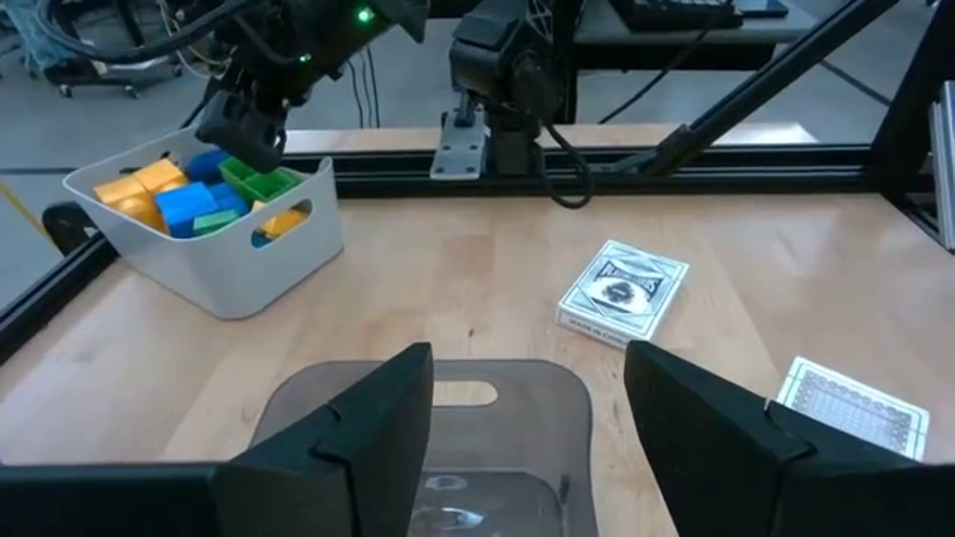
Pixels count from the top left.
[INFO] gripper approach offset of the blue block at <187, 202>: 27.6 cm.
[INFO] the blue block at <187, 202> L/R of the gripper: Left.
